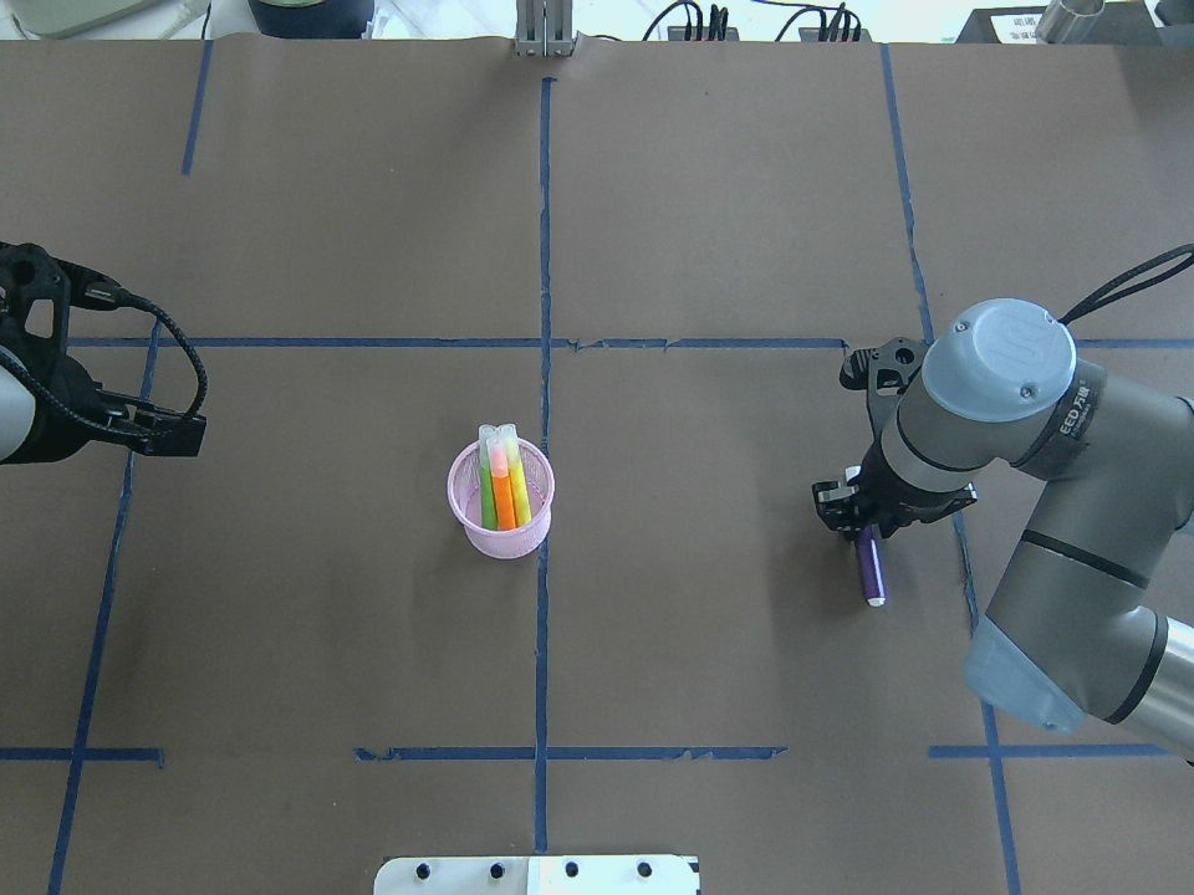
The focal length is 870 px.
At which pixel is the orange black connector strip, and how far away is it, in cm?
(702, 31), 112.2 cm
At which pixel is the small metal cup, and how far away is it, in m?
(1064, 21), 1.074 m
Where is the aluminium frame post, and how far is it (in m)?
(541, 27), 0.994 m
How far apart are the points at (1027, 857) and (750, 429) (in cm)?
43.7
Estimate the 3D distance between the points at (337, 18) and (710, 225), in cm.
57.7
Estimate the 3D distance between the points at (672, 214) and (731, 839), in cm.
62.7
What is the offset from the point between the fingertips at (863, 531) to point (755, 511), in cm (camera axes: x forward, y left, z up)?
1.4, 10.0, 1.8
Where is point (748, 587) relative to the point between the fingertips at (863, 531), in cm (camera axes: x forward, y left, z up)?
-1.4, 11.3, -5.1
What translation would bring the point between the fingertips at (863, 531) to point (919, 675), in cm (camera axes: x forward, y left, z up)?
-3.7, -3.8, -12.7
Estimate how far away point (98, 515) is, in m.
0.83
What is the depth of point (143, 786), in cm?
74.0
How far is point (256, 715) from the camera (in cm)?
76.5
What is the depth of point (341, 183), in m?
0.97
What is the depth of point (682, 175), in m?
0.97
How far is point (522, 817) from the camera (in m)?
0.74
